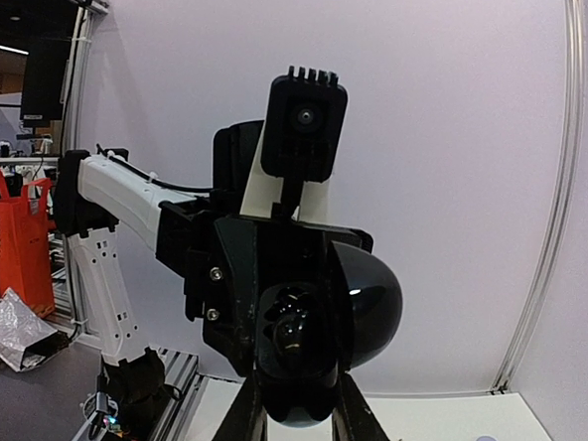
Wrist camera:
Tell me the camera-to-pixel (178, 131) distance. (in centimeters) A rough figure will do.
58 cm
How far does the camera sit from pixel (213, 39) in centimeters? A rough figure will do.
54 cm
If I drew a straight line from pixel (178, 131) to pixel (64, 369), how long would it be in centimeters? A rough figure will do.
53 cm
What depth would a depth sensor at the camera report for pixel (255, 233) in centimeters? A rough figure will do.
15 cm
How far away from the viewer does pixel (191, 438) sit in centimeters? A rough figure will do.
46 cm
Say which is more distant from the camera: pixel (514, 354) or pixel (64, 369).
pixel (514, 354)
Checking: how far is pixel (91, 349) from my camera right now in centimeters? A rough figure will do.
62 cm
